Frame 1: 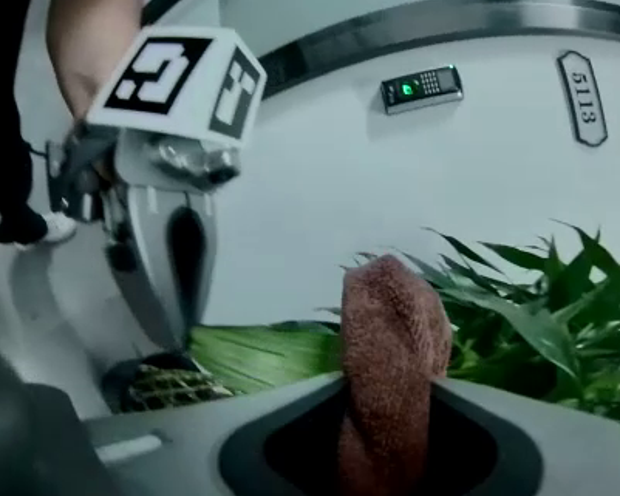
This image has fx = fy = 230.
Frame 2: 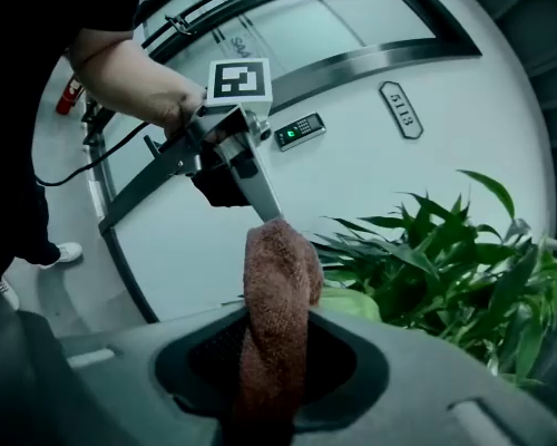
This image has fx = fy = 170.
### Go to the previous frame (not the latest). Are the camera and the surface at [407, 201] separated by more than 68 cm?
No

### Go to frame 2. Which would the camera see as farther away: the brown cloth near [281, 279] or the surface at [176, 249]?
The surface at [176, 249], I'd say.

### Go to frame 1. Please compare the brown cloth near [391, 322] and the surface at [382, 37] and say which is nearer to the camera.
Closer: the brown cloth near [391, 322]

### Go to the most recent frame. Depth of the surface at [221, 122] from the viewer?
The depth is 13.7 cm.

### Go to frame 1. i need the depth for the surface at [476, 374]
22.6 cm.

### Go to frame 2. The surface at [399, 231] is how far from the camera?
Somewhere near 54.0 cm.

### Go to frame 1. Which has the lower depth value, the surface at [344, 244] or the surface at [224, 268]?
The surface at [344, 244] is closer.

